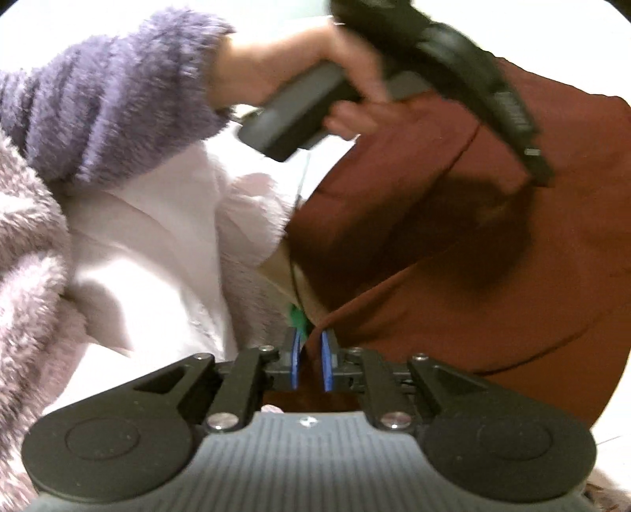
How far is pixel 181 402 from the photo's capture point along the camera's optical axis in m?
0.062

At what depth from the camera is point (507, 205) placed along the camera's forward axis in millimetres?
216

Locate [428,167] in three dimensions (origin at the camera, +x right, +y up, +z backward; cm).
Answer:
(11.8, 10.0, -27.0)

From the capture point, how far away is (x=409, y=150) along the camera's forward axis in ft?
0.958

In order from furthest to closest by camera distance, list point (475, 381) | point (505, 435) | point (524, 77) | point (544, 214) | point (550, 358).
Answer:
1. point (524, 77)
2. point (544, 214)
3. point (550, 358)
4. point (475, 381)
5. point (505, 435)

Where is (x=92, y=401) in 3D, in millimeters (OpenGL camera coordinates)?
(-55, -34, -53)

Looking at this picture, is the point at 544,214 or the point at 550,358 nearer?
the point at 550,358

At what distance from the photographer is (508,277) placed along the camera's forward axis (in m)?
0.193

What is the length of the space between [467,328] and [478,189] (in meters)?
0.132

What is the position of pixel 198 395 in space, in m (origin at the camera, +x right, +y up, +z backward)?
(-0.031, -0.036, -0.072)

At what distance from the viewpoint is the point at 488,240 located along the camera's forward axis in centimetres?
21.3

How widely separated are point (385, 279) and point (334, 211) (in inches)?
3.61

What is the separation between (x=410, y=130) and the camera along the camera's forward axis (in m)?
0.306

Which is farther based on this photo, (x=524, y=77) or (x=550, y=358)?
(x=524, y=77)

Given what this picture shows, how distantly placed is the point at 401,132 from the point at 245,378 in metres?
0.323

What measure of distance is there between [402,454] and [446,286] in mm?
190

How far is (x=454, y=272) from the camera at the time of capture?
216mm

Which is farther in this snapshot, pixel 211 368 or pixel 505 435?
pixel 211 368

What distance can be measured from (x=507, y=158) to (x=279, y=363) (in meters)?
0.286

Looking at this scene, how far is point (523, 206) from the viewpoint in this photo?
20.8 centimetres

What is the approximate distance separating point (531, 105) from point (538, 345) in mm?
287

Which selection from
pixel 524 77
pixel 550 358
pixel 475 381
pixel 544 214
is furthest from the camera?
pixel 524 77

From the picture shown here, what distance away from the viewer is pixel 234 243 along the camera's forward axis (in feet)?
1.117
